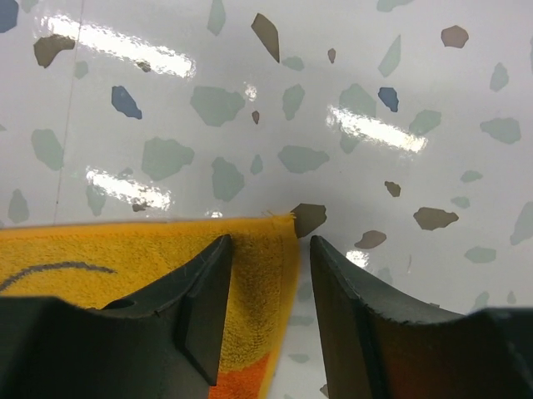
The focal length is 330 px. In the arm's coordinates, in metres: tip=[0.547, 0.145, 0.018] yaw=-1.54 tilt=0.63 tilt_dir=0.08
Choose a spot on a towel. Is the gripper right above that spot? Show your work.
Towel: pixel (126, 258)
Going straight down, the gripper lands at: (270, 243)
Gap right in the picture ≈ -0.068 m
Gap up in the picture ≈ -0.010 m
Picture right, in the arm's axes = (cos(yaw), sin(yaw)) = (cos(-1.54), sin(-1.54)) = (0.031, -1.000)
Picture up, in the arm's axes = (-sin(yaw), cos(yaw)) = (1.000, 0.031)
Move = gap right × picture right + gap up × picture up = -0.068 × (0.031, -1.000) + (-0.010) × (1.000, 0.031) = (-0.012, 0.068) m
New position = tip + move = (0.547, 0.145) + (-0.012, 0.068) = (0.535, 0.213) m
Length of the move = √((-0.012)² + 0.068²) = 0.069 m
Lined up (within 0.02 m)? 0.069 ≥ 0.02, so no
